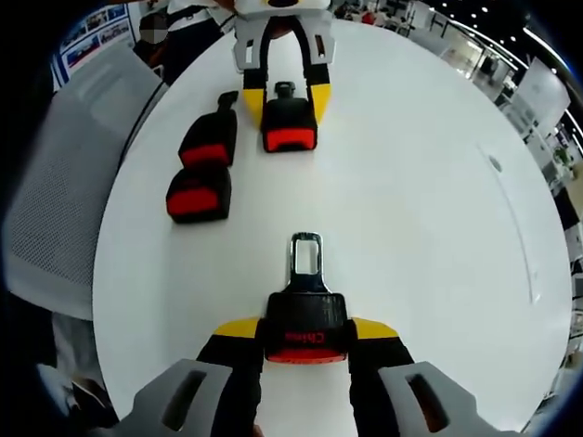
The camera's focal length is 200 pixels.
Prompt: Is point (307, 129) or point (163, 123) the nearer one?
Response: point (307, 129)

Prompt: In terms of distance from the camera, by what margin does point (338, 253) exceed point (268, 317)?
Response: 41 mm

Prompt: Distance, point (268, 317) to point (194, 331)?
Response: 70 mm

Prompt: depth of point (194, 331)
Response: 121 mm

Prompt: What's the depth of point (198, 266) in this frame?
Response: 144 mm

